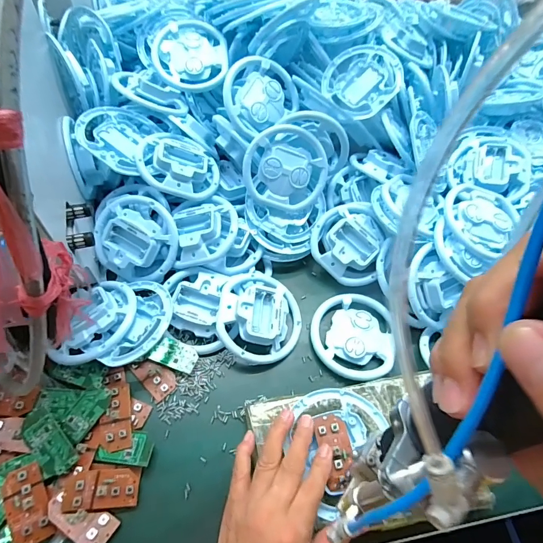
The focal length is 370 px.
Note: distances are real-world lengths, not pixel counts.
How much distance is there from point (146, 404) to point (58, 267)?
0.735ft

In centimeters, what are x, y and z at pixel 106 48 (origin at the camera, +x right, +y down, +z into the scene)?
(-22.0, -29.8, 48.8)

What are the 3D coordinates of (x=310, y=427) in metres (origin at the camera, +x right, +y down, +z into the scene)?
(0.035, 0.142, 0.331)

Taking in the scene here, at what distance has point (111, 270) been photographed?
44.7 cm

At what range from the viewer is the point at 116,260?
1.396 feet

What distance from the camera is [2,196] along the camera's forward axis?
0.145 metres

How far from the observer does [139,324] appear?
40.5 cm

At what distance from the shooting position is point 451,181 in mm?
504

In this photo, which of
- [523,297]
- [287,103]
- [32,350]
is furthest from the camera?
[287,103]

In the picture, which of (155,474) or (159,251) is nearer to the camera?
(155,474)

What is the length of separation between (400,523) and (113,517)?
0.249m

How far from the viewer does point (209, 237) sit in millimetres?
432

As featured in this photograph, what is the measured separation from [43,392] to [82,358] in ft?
0.152

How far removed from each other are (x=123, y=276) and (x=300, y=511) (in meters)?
0.314

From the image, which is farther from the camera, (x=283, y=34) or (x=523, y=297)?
(x=283, y=34)

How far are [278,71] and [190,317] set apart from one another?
0.332 meters

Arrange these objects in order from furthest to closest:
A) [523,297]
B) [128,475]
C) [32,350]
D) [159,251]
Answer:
[159,251], [32,350], [128,475], [523,297]

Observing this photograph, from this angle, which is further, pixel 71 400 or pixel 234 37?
pixel 234 37

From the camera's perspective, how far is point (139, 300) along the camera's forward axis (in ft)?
1.382

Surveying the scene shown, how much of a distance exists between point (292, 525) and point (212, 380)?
0.542 ft

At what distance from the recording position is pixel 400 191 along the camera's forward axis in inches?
18.46

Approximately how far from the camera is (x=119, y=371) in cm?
39.4

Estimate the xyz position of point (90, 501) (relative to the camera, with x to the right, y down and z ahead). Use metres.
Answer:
(-0.158, 0.201, 0.318)
